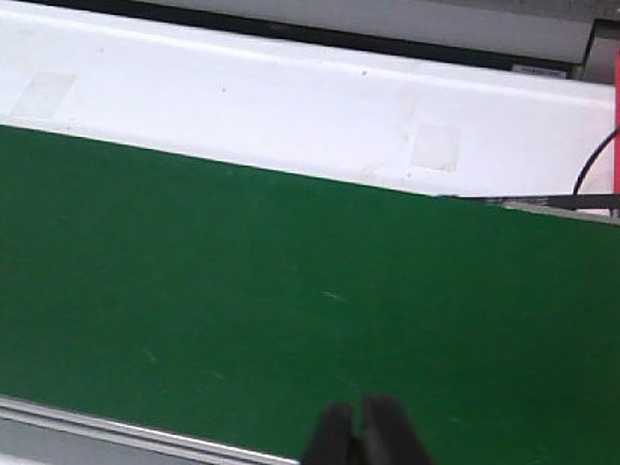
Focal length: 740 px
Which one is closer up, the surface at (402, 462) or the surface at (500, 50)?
It looks like the surface at (402, 462) is nearer.
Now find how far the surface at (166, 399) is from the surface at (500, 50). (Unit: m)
They're about 0.363 meters apart.
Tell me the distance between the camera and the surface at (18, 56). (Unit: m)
It's about 0.570 meters away.
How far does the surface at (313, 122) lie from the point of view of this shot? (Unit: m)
The surface at (313, 122) sits about 0.512 meters away.
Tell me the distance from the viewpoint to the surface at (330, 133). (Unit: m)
It's roughly 0.504 meters from the lens.
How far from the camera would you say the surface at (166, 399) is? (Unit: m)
The depth is 0.308 meters.
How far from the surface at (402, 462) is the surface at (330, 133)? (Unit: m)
My estimate is 0.425 meters.
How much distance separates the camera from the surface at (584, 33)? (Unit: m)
0.507 meters.
